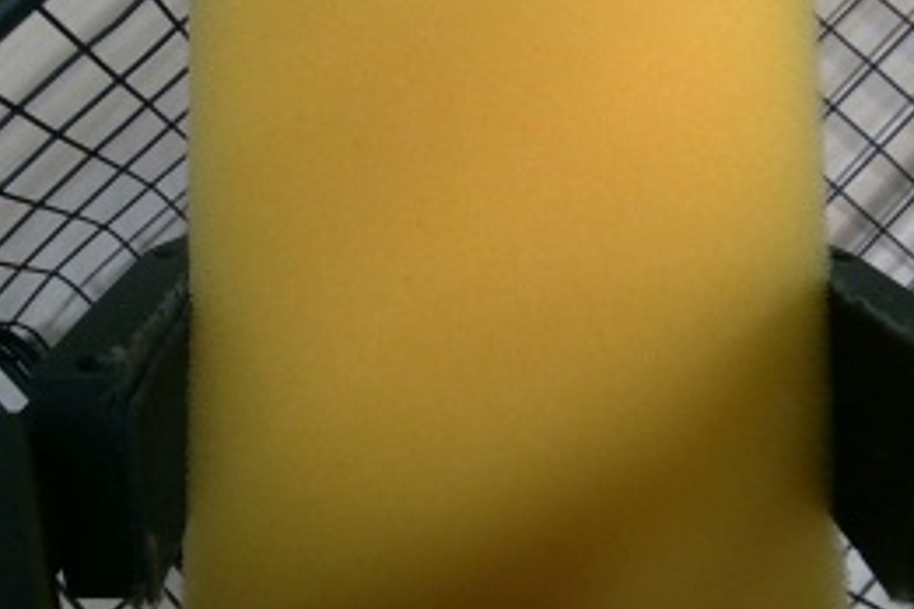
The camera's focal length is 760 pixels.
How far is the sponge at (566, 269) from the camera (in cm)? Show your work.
Actual size ≈ 6.6 cm
Opposite edges: (190, 269), (824, 269)
Size in the image = 824 − 190 = 634 px
Depth = focal length × actual size ÷ size in the image = 760 × 6.6 ÷ 634 = 7.9 cm
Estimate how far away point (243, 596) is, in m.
0.075
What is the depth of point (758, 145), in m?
0.078
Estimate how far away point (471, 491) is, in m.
0.076
